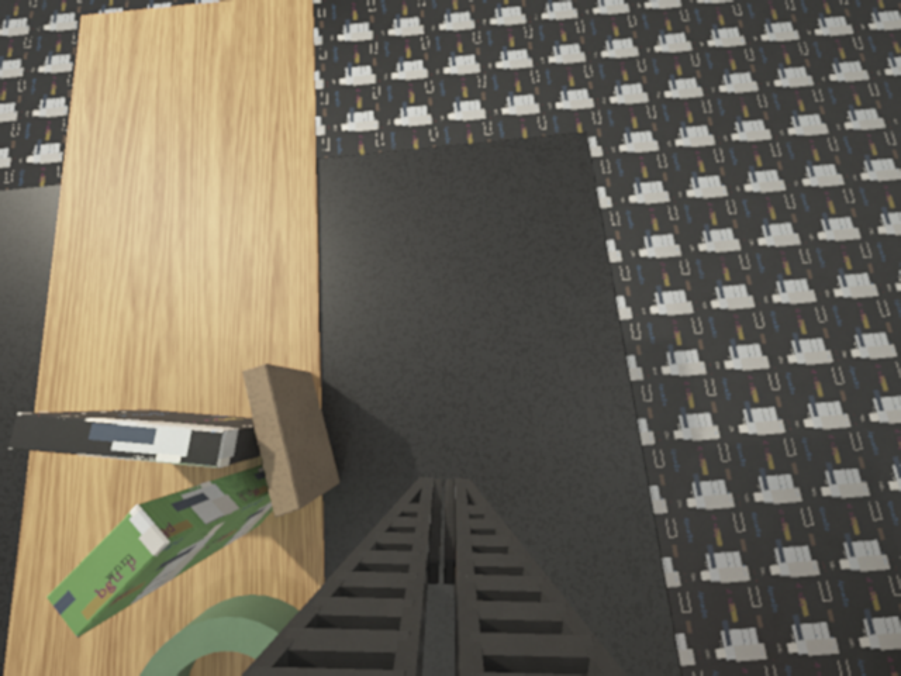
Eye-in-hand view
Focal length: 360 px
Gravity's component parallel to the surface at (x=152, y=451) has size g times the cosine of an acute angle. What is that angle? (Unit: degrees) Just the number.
90
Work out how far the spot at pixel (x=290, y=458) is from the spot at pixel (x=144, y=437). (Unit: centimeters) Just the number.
6.7
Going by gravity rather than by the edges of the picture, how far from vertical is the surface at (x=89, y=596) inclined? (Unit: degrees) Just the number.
90
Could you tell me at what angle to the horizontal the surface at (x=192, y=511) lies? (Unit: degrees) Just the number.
90
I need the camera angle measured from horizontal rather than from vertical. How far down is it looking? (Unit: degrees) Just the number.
80
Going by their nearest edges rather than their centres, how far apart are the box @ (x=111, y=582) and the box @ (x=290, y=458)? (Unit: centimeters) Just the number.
0.8
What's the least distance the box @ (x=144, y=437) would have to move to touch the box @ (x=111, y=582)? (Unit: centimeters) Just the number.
0.6
